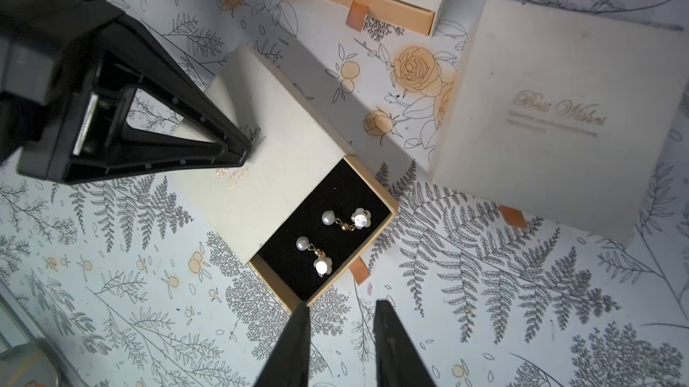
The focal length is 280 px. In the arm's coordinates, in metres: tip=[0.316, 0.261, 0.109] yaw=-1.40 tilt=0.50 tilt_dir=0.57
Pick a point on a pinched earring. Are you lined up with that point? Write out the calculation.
Pinched earring: pixel (323, 265)
Going straight down, the gripper lands at: (365, 250)
Gap right in the picture ~ -0.026 m
Gap up in the picture ~ -0.009 m
Picture right, in the arm's axes = (cos(yaw), sin(yaw)) = (cos(-1.40), sin(-1.40)) = (0.170, -0.985)
Picture up, in the arm's axes = (-sin(yaw), cos(yaw)) = (0.985, 0.170)
Move = gap right * picture right + gap up * picture up = -0.026 * (0.170, -0.985) + (-0.009) * (0.985, 0.170) = (-0.013, 0.024) m
New position = tip + move = (0.316, 0.261) + (-0.013, 0.024) = (0.303, 0.285) m
Distance to move = sqrt((-0.013)**2 + 0.024**2) = 0.027 m
Lined up (within 0.02 m)? 0.027 >= 0.02, so no
